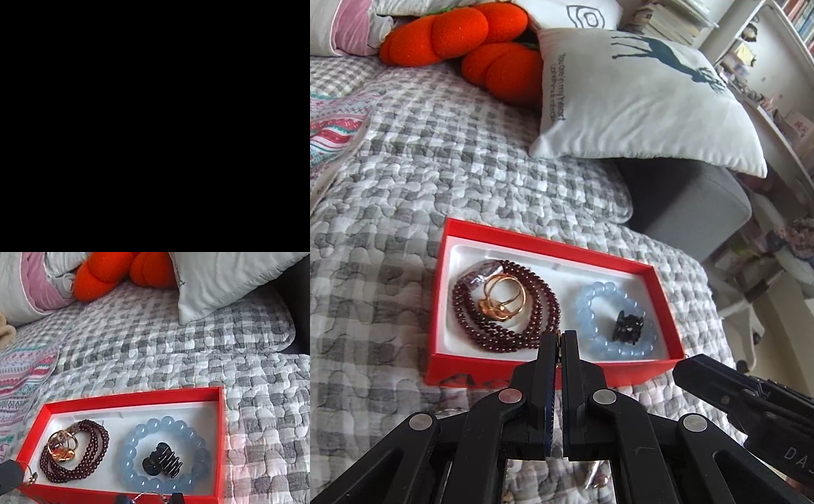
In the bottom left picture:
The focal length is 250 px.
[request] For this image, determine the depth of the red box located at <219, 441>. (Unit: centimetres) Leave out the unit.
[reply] 16
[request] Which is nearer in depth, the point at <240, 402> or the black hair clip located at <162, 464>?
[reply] black hair clip located at <162, 464>
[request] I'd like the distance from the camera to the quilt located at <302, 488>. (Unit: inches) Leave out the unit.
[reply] 6
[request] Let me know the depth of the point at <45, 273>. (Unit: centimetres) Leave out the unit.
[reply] 80
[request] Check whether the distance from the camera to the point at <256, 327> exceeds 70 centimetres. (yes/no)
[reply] no
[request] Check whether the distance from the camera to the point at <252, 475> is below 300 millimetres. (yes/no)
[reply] yes
